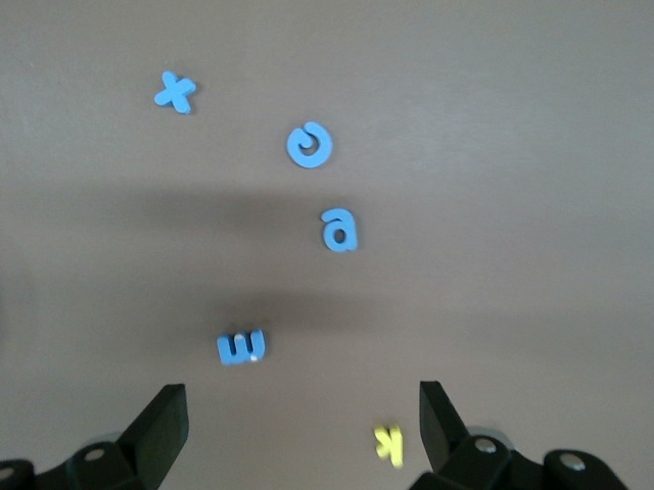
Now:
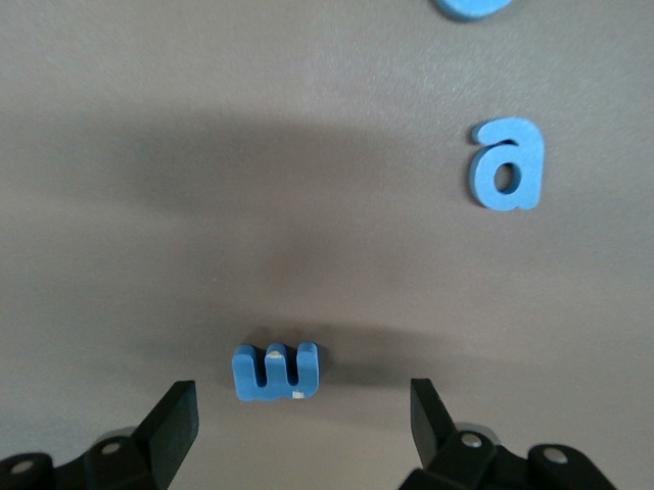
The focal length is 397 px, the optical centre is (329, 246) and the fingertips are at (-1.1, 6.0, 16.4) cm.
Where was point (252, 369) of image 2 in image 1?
[228, 345]
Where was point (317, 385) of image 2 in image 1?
[263, 351]
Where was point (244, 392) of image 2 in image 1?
[225, 360]
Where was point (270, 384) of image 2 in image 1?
[238, 353]
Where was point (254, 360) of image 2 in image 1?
[228, 340]
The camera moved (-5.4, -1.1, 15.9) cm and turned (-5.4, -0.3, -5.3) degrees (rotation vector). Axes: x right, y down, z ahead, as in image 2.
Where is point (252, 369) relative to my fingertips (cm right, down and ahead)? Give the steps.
Same point in image 1: (228, 345)
Lens distortion: small
With the camera's turn undone = (228, 345) rotated by (5.4, 0.3, 5.3) degrees = (225, 297)
Shift in y = 297 - 369 = -72 px
Pixels from centre = 297 - 246 = 51 px
Depth = (focal length * move down - pixels from centre * move ahead) / shift = (397 * (-1.1) - 51 * 15.9) / (-72) = (-436.7 - 810.9) / (-72) = -1247.6 / (-72) = 17.3 cm
Right of the camera = (x - centre x) * depth / focal length = (252 - 329) * 17.3 / 397 = -3.4 cm
Down from the camera = (y - centre y) * depth / focal length = (369 - 246) * 17.3 / 397 = 5.4 cm
Offset = (right, down, depth) - fingertips = (-3.4, 5.4, 17.3) - (-1.1, 6.0, 16.4) = (-2.3, -0.6, 0.9) cm
Between the fingers? maybe
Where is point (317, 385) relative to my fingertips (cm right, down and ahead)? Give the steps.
Same point in image 1: (263, 351)
Lens distortion: small
With the camera's turn undone = (263, 351) rotated by (5.4, 0.3, 5.3) degrees = (259, 306)
Shift in y = 306 - 385 = -79 px
Pixels from centre = 306 - 246 = 60 px
Depth = (focal length * move down - pixels from centre * move ahead) / shift = (397 * (-1.1) - 60 * 15.9) / (-79) = (-436.7 - 954) / (-79) = -1390.7 / (-79) = 17.6 cm
Right of the camera = (x - centre x) * depth / focal length = (317 - 329) * 17.6 / 397 = -0.5 cm
Down from the camera = (y - centre y) * depth / focal length = (385 - 246) * 17.6 / 397 = 6.2 cm
Offset = (right, down, depth) - fingertips = (-0.5, 6.2, 17.6) - (-1.1, 6.0, 16.4) = (0.6, 0.2, 1.2) cm
Between the fingers? maybe
